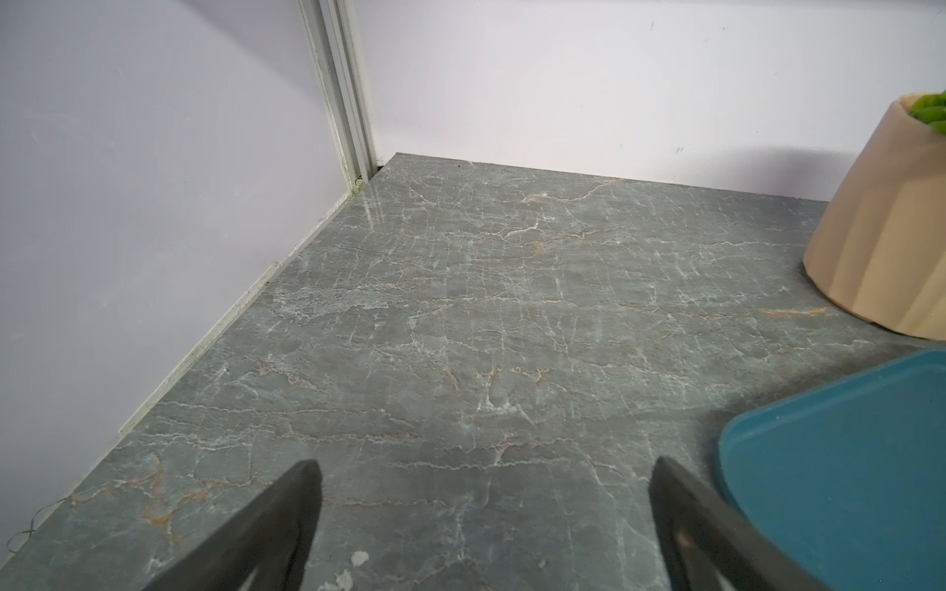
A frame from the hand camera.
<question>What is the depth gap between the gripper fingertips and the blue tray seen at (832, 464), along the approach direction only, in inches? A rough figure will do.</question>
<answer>That'd be 2 in.</answer>
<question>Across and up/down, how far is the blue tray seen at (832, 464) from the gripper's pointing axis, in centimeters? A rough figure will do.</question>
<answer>You'd move 19 cm right and 7 cm down.</answer>
